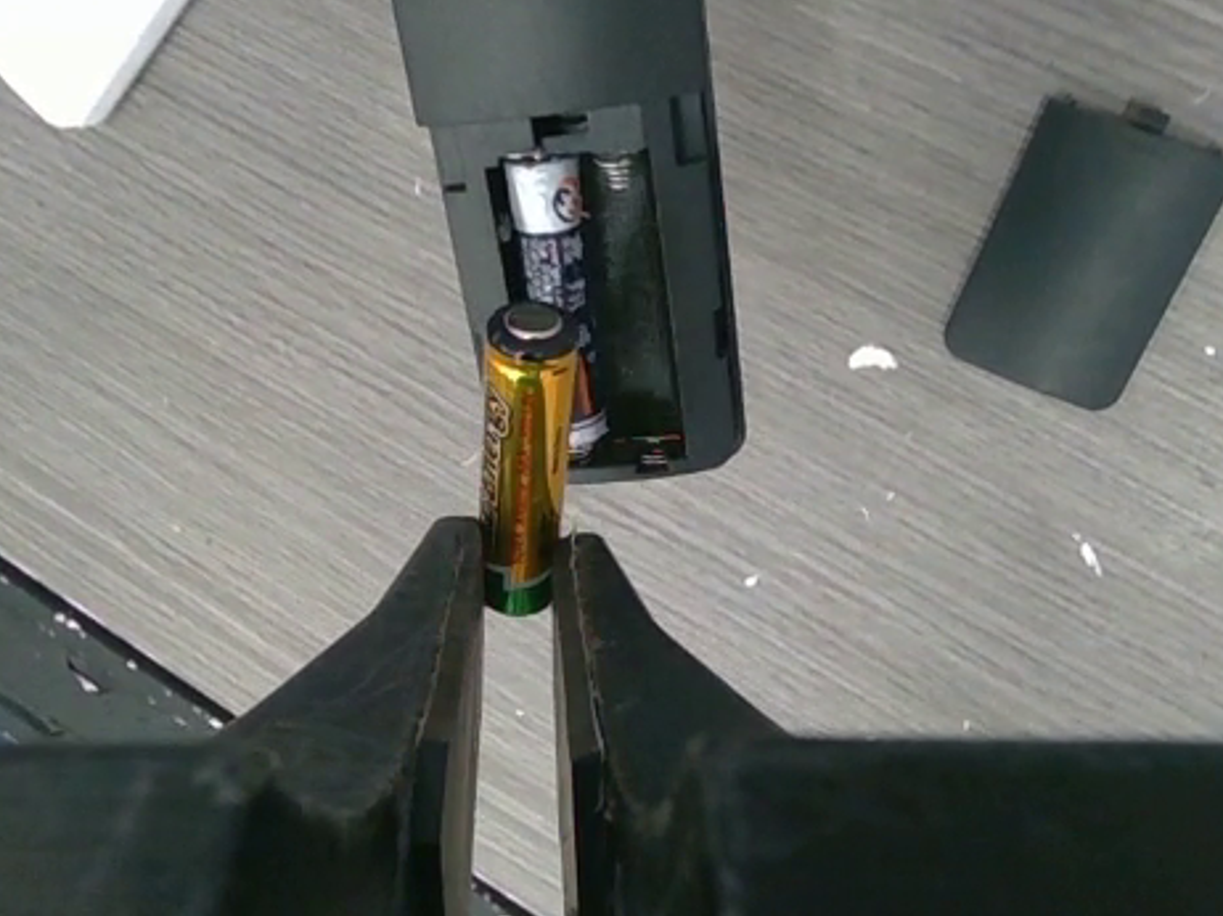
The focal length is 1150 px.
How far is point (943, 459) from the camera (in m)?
0.260
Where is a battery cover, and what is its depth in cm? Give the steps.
Pixel: (1118, 189)
Edges: (1030, 387), (1154, 109)
Size in the image = √((1154 − 1030)² + (387 − 109)²) = 304 px
Real size ≈ 6.0 cm
Depth = focal length × real size / size in the image = 1150 × 6.0 / 304 = 22.7 cm
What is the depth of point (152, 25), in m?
0.290
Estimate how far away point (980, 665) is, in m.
0.269
